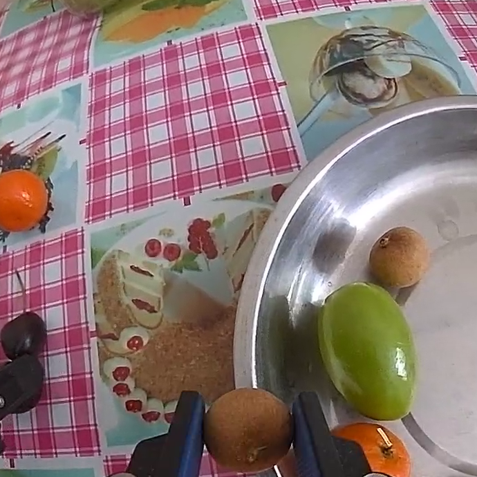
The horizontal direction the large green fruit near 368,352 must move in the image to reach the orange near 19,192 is left.
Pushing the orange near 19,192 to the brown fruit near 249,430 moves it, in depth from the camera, closer
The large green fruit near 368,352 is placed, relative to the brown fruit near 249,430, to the right in this shot.
